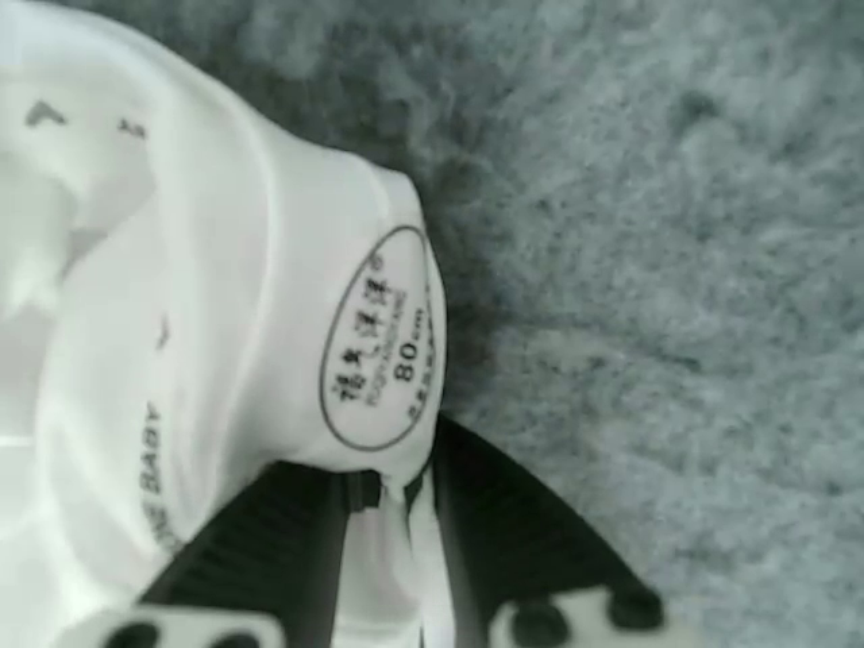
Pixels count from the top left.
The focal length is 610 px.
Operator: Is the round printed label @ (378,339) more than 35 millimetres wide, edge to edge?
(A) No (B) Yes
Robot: A
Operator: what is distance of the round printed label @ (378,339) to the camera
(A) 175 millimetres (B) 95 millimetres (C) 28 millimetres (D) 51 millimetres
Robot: B
